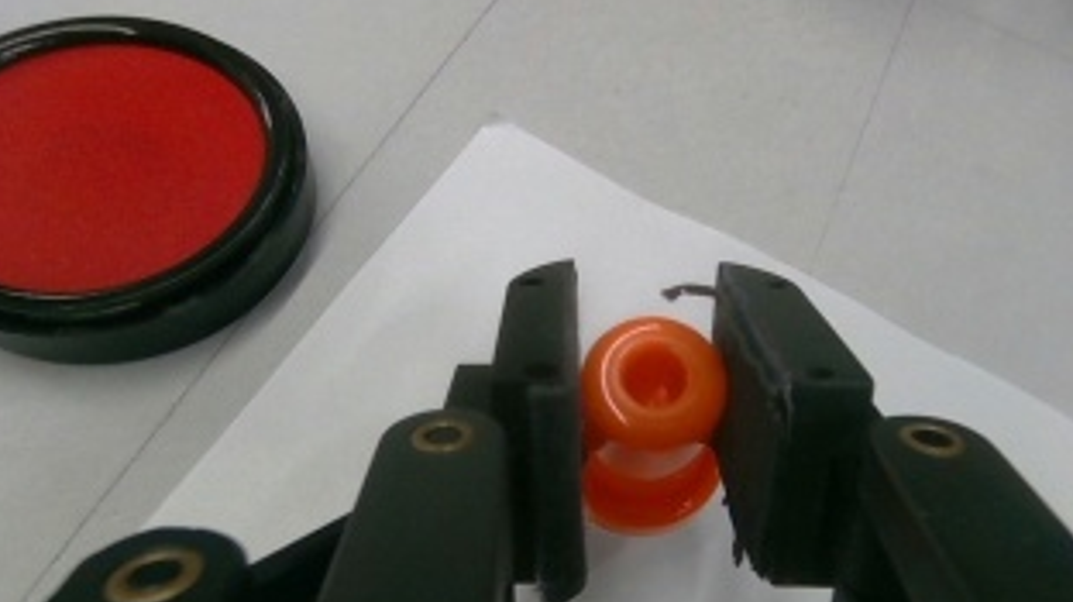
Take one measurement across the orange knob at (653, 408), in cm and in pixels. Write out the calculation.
Physical size ≈ 3.0 cm
Endpoints: (653, 318), (653, 531)
Size in pixels = 531 − 318 = 213 px
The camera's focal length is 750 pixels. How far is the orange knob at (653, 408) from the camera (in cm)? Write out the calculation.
Distance = focal length × physical size / size in pixels = 750 × 3.0 / 213 = 10.6 cm
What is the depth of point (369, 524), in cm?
6.5
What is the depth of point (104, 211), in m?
0.125
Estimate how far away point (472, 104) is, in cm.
16.1
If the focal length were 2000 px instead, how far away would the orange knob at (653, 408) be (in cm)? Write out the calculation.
Distance = focal length × physical size / size in pixels = 2000 × 3.0 / 213 = 28.2 cm
